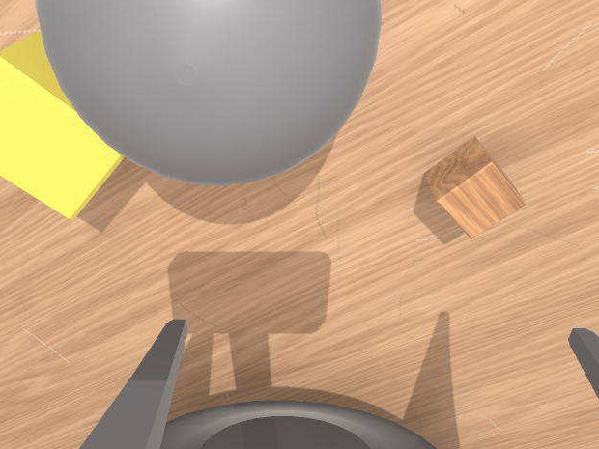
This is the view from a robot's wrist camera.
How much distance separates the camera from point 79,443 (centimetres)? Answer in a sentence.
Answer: Point 79,443 lies at roughly 24.6 centimetres from the camera.
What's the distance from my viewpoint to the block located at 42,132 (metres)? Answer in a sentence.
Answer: Looking through the camera, the block located at 42,132 is about 0.128 metres away.
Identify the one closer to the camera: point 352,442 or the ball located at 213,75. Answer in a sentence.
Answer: Between point 352,442 and the ball located at 213,75, the one that comes first in depth is the ball located at 213,75.
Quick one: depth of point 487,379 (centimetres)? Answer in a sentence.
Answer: Point 487,379 has a depth from the camera of 21.6 centimetres.
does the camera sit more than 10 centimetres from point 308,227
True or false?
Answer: true
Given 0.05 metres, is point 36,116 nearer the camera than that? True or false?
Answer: false
